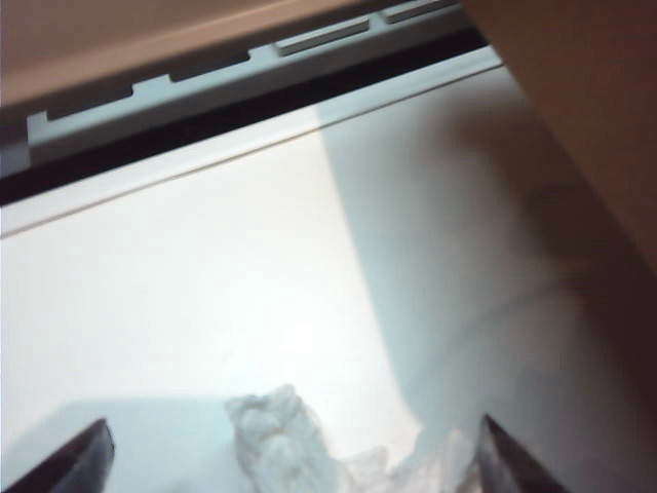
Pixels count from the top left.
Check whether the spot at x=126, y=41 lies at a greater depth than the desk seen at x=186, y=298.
Yes
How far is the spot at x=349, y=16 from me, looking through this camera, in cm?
About 23.5 cm
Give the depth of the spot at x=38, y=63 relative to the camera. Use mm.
About 220 mm
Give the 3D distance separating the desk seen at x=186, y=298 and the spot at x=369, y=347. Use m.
About 0.062 m
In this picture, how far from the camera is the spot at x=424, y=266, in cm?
About 15.6 cm
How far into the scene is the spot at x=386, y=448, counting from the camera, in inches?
About 4.9 in
